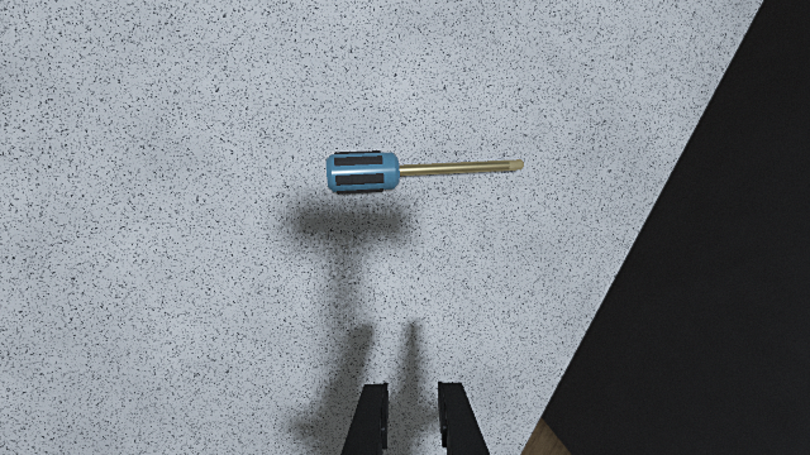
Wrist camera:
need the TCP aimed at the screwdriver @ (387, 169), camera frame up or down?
up
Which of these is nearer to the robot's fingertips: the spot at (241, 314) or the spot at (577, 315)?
the spot at (241, 314)
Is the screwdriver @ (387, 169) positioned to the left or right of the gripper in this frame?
left
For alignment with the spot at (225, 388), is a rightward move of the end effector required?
no
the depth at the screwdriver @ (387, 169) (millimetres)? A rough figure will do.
212 mm
